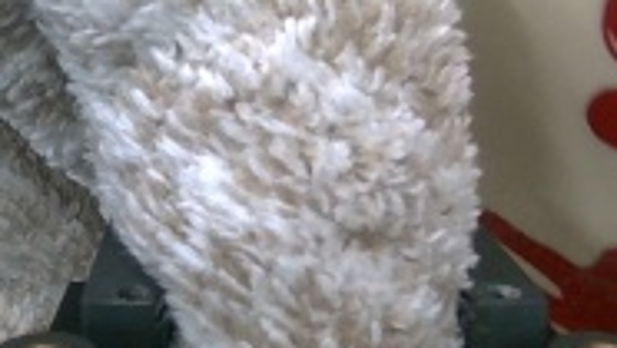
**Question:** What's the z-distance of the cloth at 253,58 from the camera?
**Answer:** about 2.9 inches

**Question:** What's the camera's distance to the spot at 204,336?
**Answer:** about 3.0 inches

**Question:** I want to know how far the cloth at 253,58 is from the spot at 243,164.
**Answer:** about 0.4 inches

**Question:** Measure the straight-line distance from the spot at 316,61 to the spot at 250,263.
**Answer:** about 0.9 inches

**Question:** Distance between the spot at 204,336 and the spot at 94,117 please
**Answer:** about 1.1 inches

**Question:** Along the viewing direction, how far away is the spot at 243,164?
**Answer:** about 2.9 inches

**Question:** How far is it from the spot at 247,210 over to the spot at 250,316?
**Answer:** about 0.4 inches

